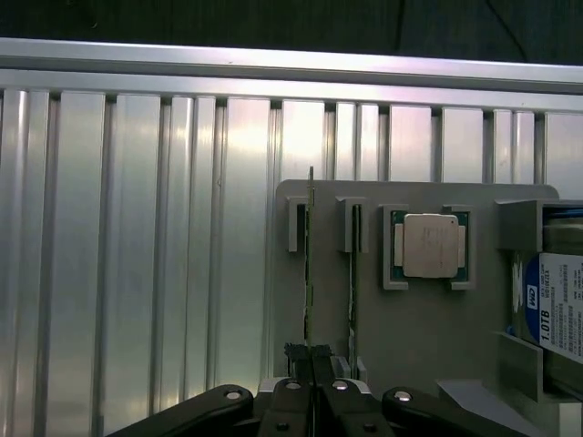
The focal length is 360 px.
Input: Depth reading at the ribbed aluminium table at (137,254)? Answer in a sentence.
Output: Measured from the camera, the ribbed aluminium table at (137,254) is 25.5cm away.
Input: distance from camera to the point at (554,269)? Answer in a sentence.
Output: The estimated depth of the point at (554,269) from the camera is 21.3cm.
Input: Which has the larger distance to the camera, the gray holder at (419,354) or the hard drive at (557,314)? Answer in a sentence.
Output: Of the two, the gray holder at (419,354) and the hard drive at (557,314), the farther is the gray holder.
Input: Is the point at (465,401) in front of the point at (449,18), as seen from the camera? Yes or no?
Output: Yes
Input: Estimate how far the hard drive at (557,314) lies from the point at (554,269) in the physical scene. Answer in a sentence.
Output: The segment joining the point at (554,269) and the hard drive at (557,314) has a length of 2.6cm.
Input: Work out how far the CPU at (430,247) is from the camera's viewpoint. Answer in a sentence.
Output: Relative to the camera, the CPU at (430,247) sits at a depth of 24.1cm.
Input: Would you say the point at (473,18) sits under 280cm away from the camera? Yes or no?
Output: Yes
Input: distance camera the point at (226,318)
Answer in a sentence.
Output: The distance from the camera to the point at (226,318) is 25.5cm.
